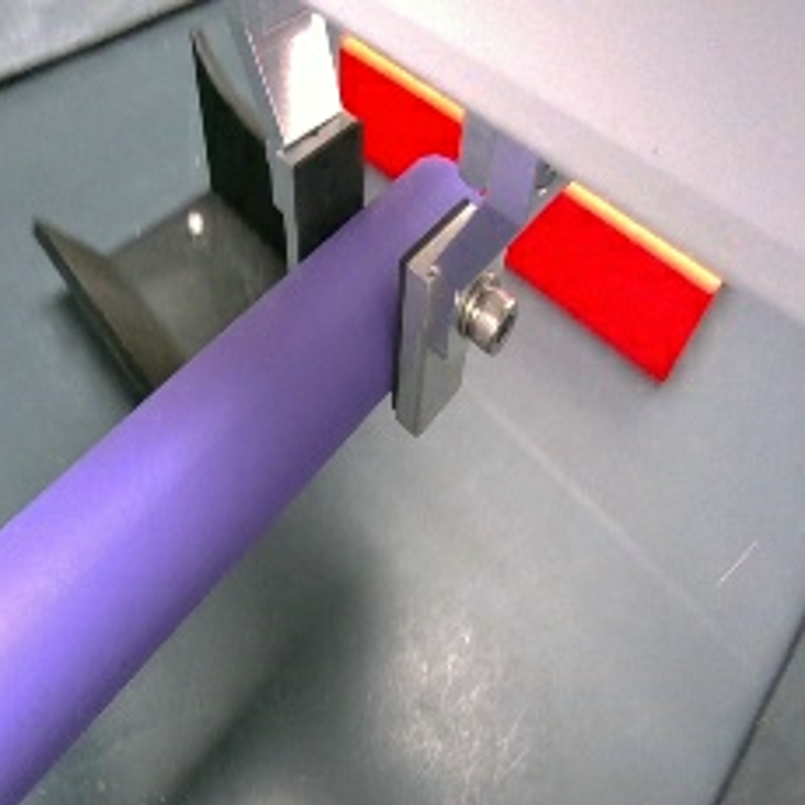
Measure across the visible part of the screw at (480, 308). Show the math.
Actual size ≈ 1.2 cm
Opposite edges: (462, 299), (512, 324)
Apparent size = sqrt((512 - 462)^2 + (324 - 299)^2) = 56 px
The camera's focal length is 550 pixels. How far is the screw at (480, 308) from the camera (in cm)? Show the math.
Depth = focal length * actual size / apparent size = 550 * 1.2 / 56 = 11.8 cm
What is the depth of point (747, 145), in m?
0.045
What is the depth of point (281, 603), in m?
0.219
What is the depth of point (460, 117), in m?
0.291
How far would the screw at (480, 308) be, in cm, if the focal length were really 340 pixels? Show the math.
Depth = focal length * actual size / apparent size = 340 * 1.2 / 56 = 7.3 cm
